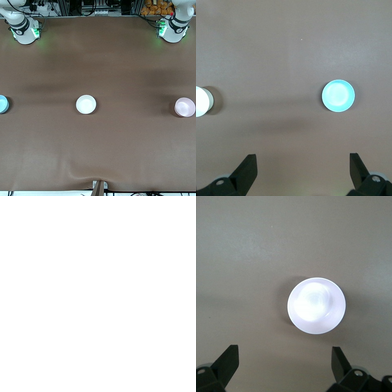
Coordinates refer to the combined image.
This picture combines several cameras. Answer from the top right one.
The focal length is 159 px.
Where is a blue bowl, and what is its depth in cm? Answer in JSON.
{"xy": [338, 95], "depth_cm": 61.8}
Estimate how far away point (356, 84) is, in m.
0.609
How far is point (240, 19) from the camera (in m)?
0.584
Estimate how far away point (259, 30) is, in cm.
58.8
